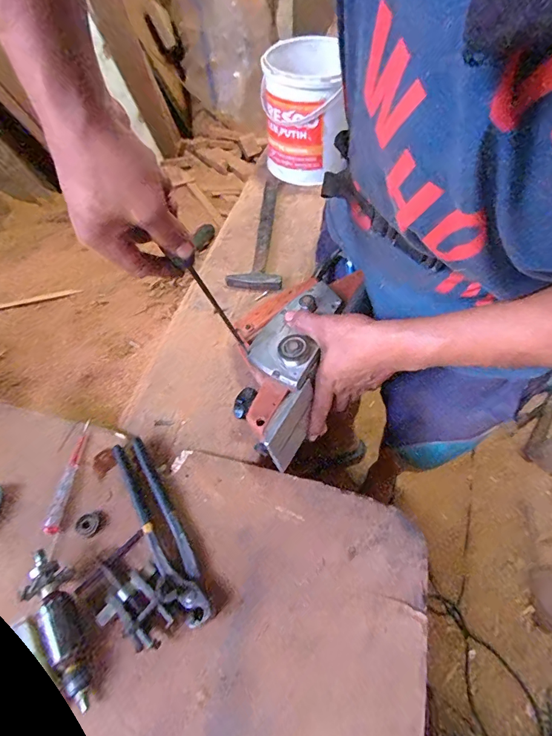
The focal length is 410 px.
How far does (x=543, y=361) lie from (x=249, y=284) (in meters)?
0.438

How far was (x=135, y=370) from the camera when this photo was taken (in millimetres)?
686

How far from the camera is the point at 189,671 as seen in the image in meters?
0.370

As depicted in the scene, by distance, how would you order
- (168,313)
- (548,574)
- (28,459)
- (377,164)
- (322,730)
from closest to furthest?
(377,164), (322,730), (28,459), (168,313), (548,574)

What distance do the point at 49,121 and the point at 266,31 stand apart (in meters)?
1.853

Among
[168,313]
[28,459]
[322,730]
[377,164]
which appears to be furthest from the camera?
[168,313]

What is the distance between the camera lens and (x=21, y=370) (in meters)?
0.693

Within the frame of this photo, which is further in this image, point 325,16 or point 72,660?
point 325,16

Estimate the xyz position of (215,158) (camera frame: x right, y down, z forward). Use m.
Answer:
(-0.215, -0.741, 1.440)

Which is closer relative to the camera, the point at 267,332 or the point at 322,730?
the point at 322,730

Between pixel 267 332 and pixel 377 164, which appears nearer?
pixel 377 164

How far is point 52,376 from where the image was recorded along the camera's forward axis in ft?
2.274

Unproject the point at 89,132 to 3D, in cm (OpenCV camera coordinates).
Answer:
(-11.8, -14.9, 25.7)

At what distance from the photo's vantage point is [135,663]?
382mm

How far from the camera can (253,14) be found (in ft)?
5.189

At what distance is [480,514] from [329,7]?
7.290ft

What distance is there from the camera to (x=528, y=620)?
38.51 inches

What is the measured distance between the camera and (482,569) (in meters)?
1.116

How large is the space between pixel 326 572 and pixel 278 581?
2.02 inches

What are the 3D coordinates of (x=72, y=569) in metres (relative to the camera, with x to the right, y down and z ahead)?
(-0.208, 0.207, 0.417)

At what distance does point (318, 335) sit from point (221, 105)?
64.22 inches

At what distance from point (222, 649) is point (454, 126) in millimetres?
450

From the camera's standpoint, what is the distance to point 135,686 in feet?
1.213
